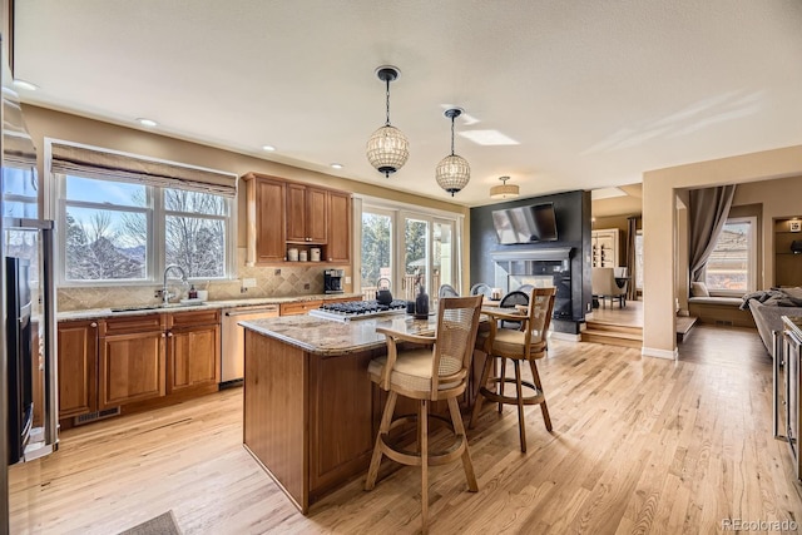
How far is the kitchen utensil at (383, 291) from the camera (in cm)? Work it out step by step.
Opposite edges: (385, 277), (383, 305)
Actual span ≈ 23.3 cm
Span in the image = √((385 − 383)² + (305 − 277)²) = 28 px
Focal length ≈ 340 px
Distance = focal length × actual span ÷ span in the image = 340 × 23.3 ÷ 28 = 282.9 cm
